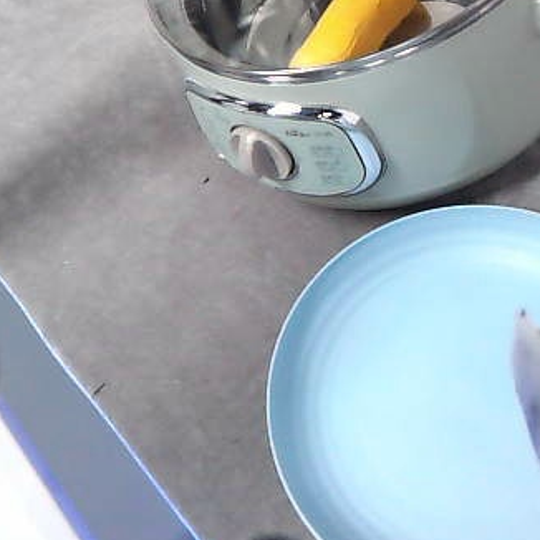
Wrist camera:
fingertip approach distance the corn at pixel <360, 7>: 13.6in
required lateral move for the corn at pixel <360, 7>: right
